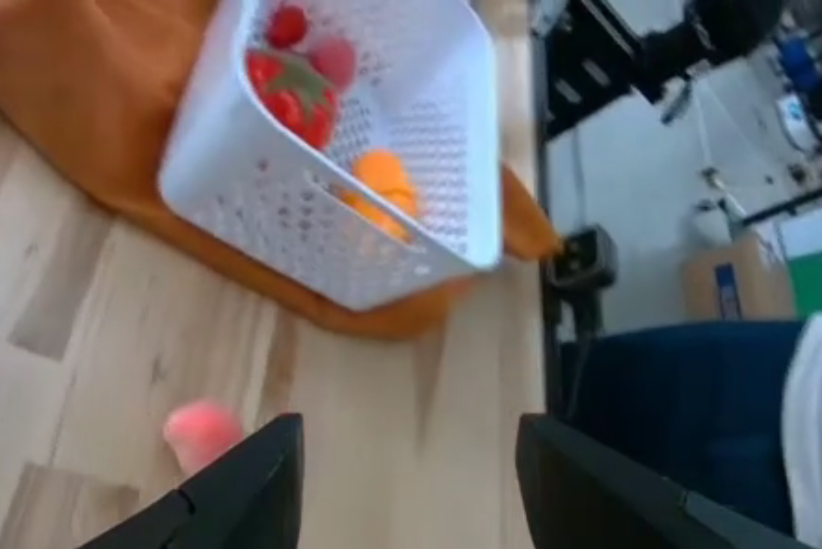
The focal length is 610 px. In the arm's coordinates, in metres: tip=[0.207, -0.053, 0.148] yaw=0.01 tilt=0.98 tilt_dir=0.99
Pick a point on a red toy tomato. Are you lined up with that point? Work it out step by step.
Red toy tomato: at (294, 92)
Spot straight below the gripper: (114, 528)
Error right in the image ≈ 0.032 m
Error up in the image ≈ 0.194 m
Image right, in the arm's axes = (cos(yaw), sin(yaw)) = (cos(0.01), sin(0.01)) = (1.000, 0.010)
Image up, in the arm's axes = (-sin(yaw), cos(yaw)) = (-0.010, 1.000)
Move = error right × image right + error up × image up = 0.032 × (1.000, 0.010) + 0.194 × (-0.010, 1.000) = (0.030, 0.194) m
Target = tip + move = (0.207, -0.053) + (0.030, 0.194) = (0.237, 0.141) m
Length of the move = √(0.030² + 0.194²) = 0.196 m
Lined up (within 0.02 m)? 0.196 ≥ 0.02, so no
